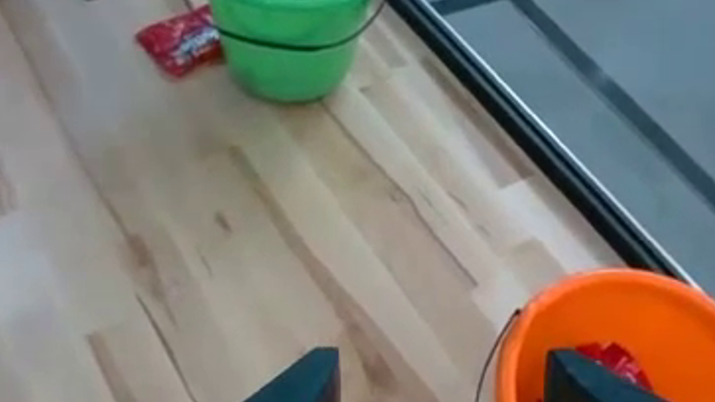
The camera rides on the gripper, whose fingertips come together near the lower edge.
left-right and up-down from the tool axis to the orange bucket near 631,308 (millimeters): 132 right, 102 down
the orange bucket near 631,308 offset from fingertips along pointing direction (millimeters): 267
